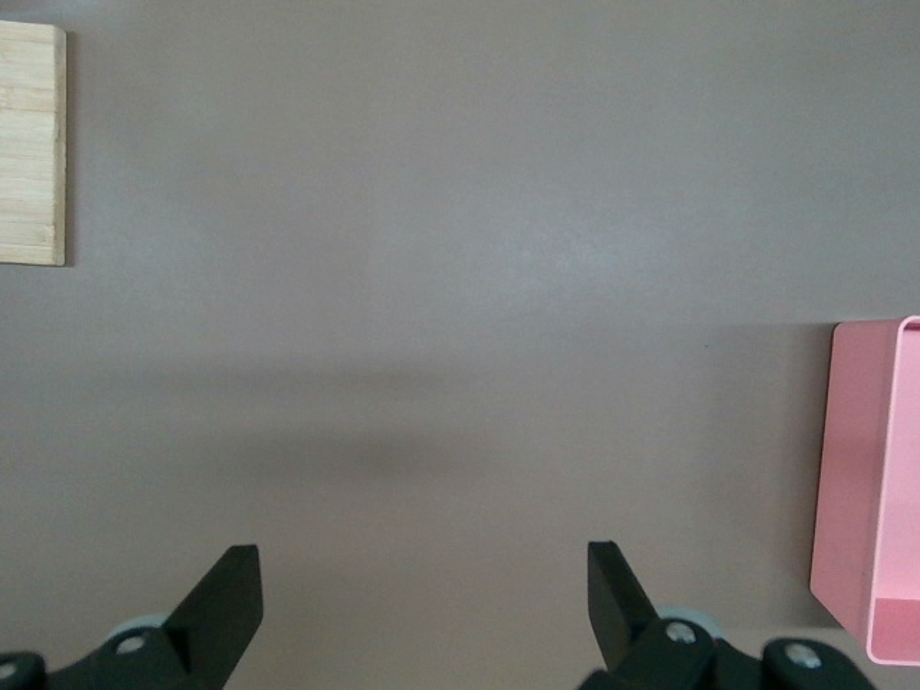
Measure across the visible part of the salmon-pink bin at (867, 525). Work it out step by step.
Actual size ≈ 29.8 cm
Opposite edges: (865, 322), (865, 644)
Apparent size = 644 - 322 = 322 px
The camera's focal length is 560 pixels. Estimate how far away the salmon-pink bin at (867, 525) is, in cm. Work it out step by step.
Depth = focal length × actual size / apparent size = 560 × 29.8 / 322 = 51.8 cm
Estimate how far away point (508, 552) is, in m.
0.602
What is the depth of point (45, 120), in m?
0.552
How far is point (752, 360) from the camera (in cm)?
58.3
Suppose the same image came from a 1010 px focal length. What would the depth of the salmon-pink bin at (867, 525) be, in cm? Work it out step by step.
Depth = focal length × actual size / apparent size = 1010 × 29.8 / 322 = 93.5 cm
